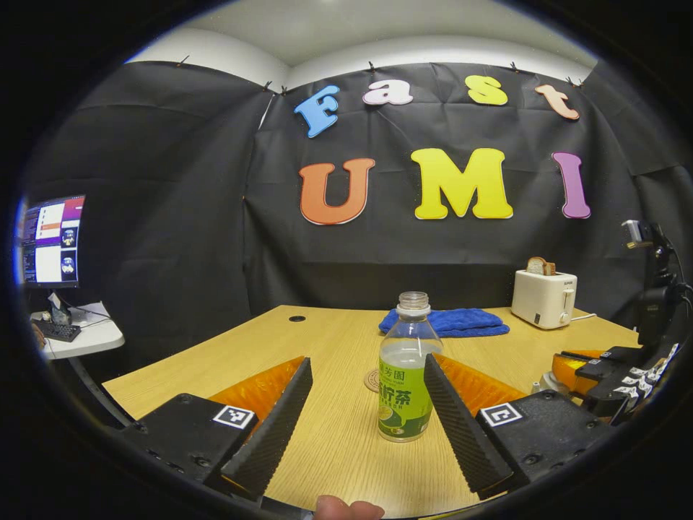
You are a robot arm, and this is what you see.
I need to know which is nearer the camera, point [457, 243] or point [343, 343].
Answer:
point [343, 343]
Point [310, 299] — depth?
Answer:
around 82.7 centimetres
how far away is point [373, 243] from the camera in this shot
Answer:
around 74.5 centimetres
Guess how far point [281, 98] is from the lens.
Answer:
around 94.6 centimetres
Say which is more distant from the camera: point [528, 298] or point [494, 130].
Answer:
point [494, 130]
